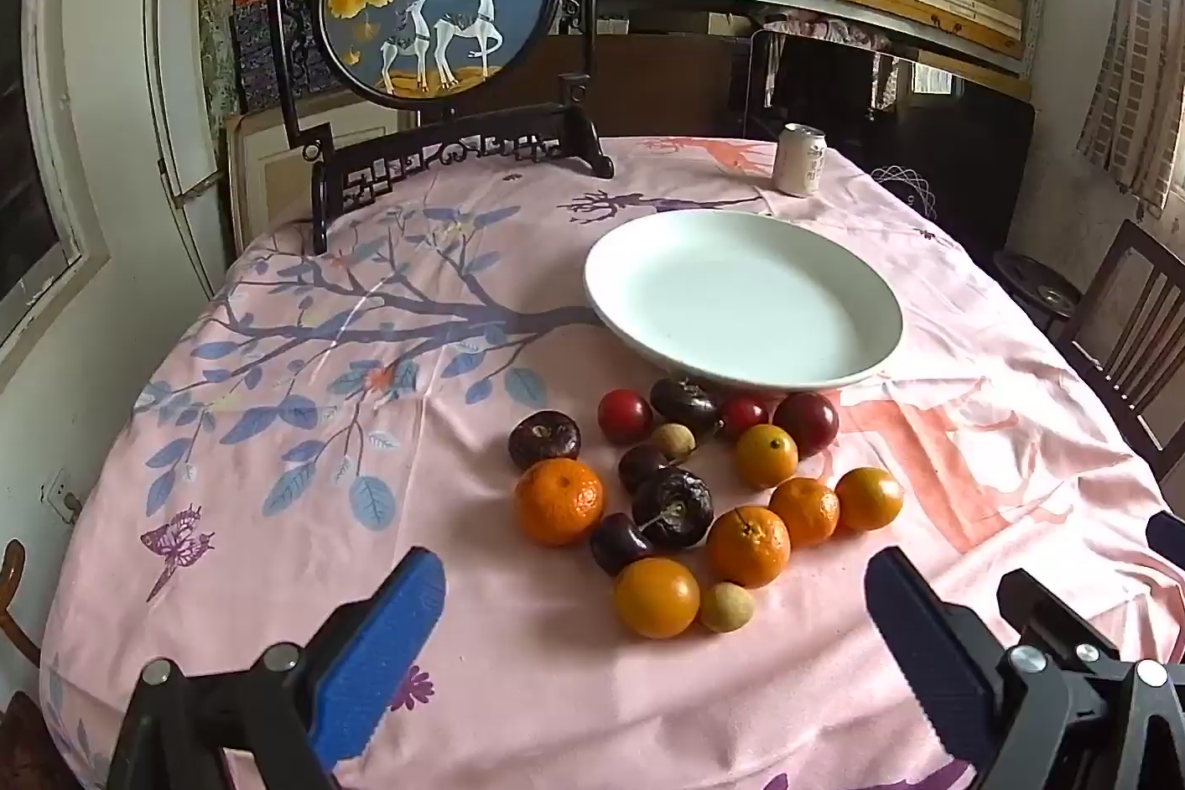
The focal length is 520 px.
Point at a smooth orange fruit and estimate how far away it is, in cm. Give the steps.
Pixel: (561, 496)
Edge pixels: (516, 506), (604, 497)
Apparent span = sqrt((604 - 516)**2 + (506 - 497)**2) = 88 px
Real span ~ 4.3 cm
Distance = focal length * real span / apparent span = 520 * 4.3 / 88 = 25.4 cm
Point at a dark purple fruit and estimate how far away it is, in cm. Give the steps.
Pixel: (548, 435)
Edge pixels: (508, 447), (579, 429)
Apparent span = sqrt((579 - 508)**2 + (447 - 429)**2) = 73 px
Real span ~ 4.2 cm
Distance = focal length * real span / apparent span = 520 * 4.2 / 73 = 29.9 cm
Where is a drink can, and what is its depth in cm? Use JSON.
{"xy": [799, 159], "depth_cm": 59.2}
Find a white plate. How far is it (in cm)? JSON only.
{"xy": [725, 295], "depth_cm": 42.1}
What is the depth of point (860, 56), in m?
1.049
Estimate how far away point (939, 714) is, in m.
0.069
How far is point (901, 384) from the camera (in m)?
0.361
